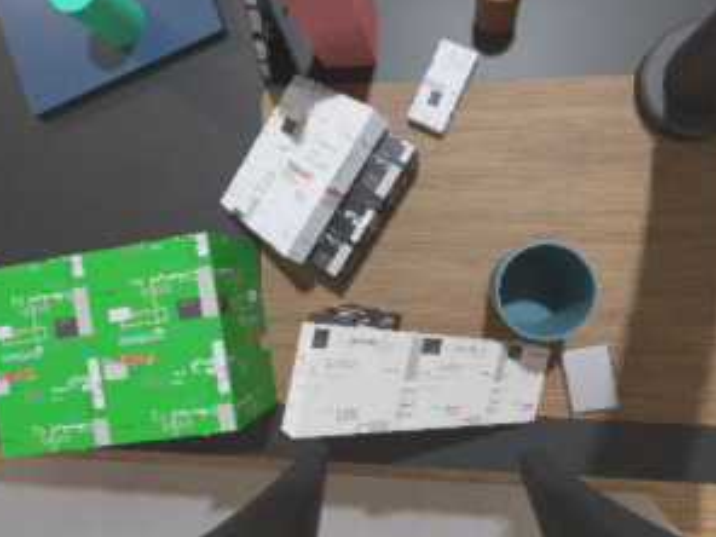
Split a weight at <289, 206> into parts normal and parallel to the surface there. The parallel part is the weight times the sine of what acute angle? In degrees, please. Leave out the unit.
29
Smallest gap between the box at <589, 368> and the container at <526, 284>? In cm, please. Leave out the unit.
2.6
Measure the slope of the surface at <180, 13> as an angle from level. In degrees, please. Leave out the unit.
0
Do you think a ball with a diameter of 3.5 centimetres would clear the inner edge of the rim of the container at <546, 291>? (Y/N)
Y
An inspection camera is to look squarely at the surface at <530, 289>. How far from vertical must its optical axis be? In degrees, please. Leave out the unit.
0
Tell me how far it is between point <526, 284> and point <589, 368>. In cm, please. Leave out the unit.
8.6
